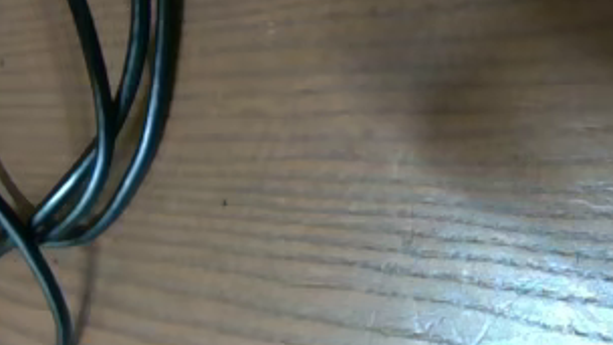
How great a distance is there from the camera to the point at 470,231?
139 mm

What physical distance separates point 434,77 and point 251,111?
0.050m

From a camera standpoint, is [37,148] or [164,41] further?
[37,148]

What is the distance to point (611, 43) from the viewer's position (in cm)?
11.6

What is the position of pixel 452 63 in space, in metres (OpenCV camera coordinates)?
(0.031, -0.023, 0.135)

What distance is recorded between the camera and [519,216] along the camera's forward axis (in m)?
0.132

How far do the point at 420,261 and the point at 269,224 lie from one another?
43mm

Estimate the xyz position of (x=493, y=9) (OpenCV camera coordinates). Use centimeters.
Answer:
(3.8, -3.3, 12.8)

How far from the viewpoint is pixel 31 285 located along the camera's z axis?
0.232 metres

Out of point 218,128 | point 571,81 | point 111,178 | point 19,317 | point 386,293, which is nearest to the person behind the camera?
point 571,81

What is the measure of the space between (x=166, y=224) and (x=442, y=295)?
0.084 m

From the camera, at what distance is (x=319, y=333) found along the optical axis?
0.546 feet

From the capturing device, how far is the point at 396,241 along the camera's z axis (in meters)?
0.150

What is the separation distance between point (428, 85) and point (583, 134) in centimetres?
3.5

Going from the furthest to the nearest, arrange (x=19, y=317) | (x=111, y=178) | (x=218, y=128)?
(x=19, y=317) → (x=111, y=178) → (x=218, y=128)

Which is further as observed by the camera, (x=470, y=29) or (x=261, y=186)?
(x=261, y=186)

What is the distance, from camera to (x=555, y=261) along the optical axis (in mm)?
129

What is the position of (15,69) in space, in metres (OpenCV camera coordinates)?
(-0.088, -0.031, 0.217)

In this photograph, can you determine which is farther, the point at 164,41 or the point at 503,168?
the point at 164,41

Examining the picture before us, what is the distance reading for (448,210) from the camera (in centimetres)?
14.1

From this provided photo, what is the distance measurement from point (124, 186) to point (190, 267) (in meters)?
0.029

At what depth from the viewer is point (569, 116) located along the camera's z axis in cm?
12.3

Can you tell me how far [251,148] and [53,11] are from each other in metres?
0.079
